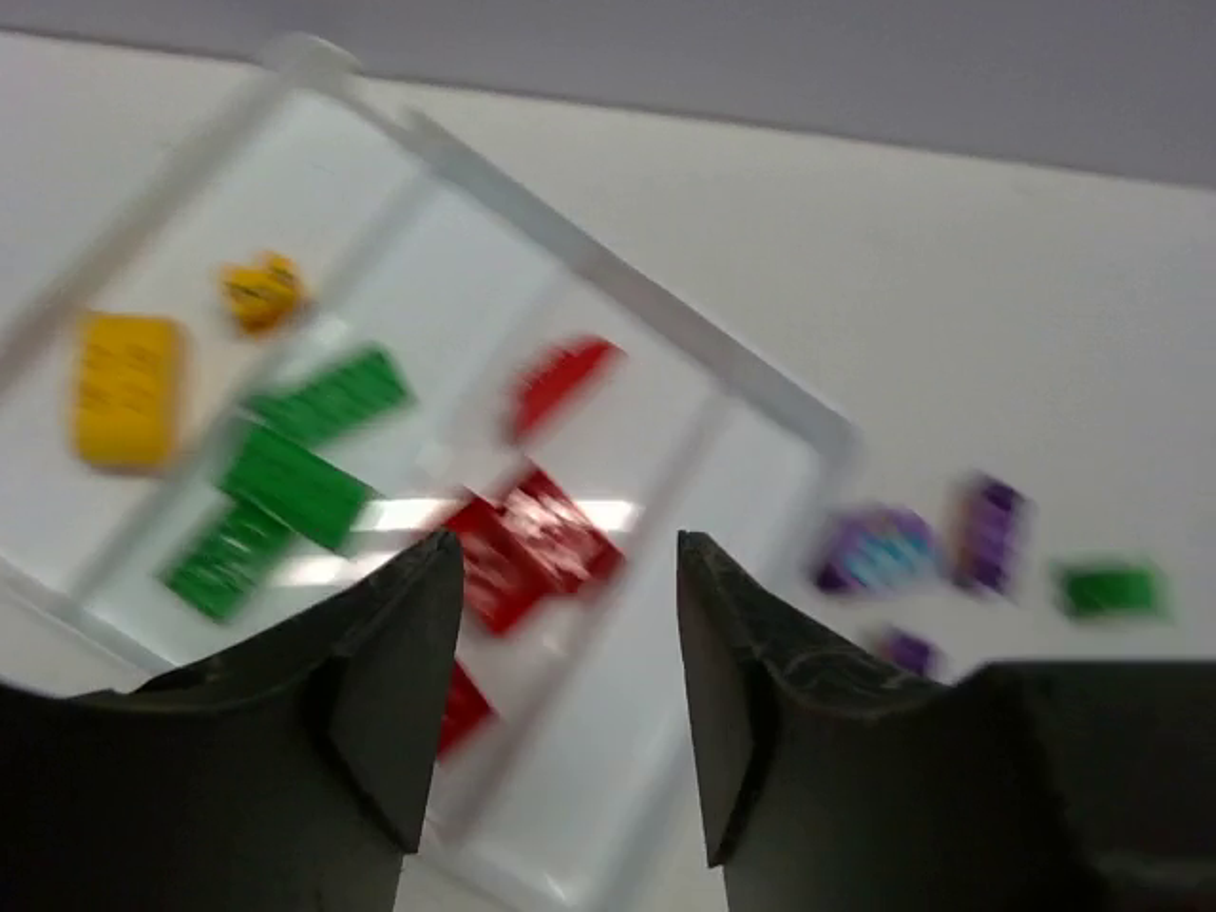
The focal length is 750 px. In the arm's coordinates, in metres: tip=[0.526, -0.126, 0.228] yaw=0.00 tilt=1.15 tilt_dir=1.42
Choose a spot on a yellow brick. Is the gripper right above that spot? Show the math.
Yellow brick: at (124, 418)
Going straight down, the gripper lands at: (444, 603)
Gap right in the picture ≈ -0.131 m
Gap up in the picture ≈ 0.066 m
Picture right, in the arm's axes = (cos(yaw), sin(yaw)) = (cos(0.00), sin(0.00)) = (1.000, 0.000)
Picture up, in the arm's axes = (-sin(yaw), cos(yaw)) = (0.000, 1.000)
Move = gap right · picture right + gap up · picture up = -0.131 · (1.000, 0.000) + 0.066 · (0.000, 1.000) = (-0.131, 0.066) m
Target = tip + move = (0.526, -0.126) + (-0.131, 0.066) = (0.395, -0.060) m
Length of the move = √((-0.131)² + 0.066²) = 0.147 m
Lined up (within 0.02 m)? 0.147 ≥ 0.02, so no
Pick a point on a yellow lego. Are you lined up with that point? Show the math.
Yellow lego: at (263, 293)
Going straight down, the gripper lands at: (444, 603)
Gap right in the picture ≈ -0.086 m
Gap up in the picture ≈ 0.124 m
Picture right, in the arm's axes = (cos(yaw), sin(yaw)) = (cos(0.00), sin(0.00)) = (1.000, 0.000)
Picture up, in the arm's axes = (-sin(yaw), cos(yaw)) = (0.000, 1.000)
Move = gap right · picture right + gap up · picture up = -0.086 · (1.000, 0.000) + 0.124 · (0.000, 1.000) = (-0.086, 0.124) m
Target = tip + move = (0.526, -0.126) + (-0.086, 0.124) = (0.440, -0.002) m
Length of the move = √((-0.086)² + 0.124²) = 0.151 m
Lined up (within 0.02 m)? 0.151 ≥ 0.02, so no
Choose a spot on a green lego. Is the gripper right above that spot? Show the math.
Green lego: at (242, 542)
Going straight down, the gripper lands at: (444, 603)
Gap right in the picture ≈ -0.086 m
Gap up in the picture ≈ 0.022 m
Picture right, in the arm's axes = (cos(yaw), sin(yaw)) = (cos(0.00), sin(0.00)) = (1.000, 0.000)
Picture up, in the arm's axes = (-sin(yaw), cos(yaw)) = (0.000, 1.000)
Move = gap right · picture right + gap up · picture up = -0.086 · (1.000, 0.000) + 0.022 · (0.000, 1.000) = (-0.086, 0.022) m
Target = tip + move = (0.526, -0.126) + (-0.086, 0.022) = (0.440, -0.104) m
Length of the move = √((-0.086)² + 0.022²) = 0.089 m
Lined up (within 0.02 m)? 0.089 ≥ 0.02, so no
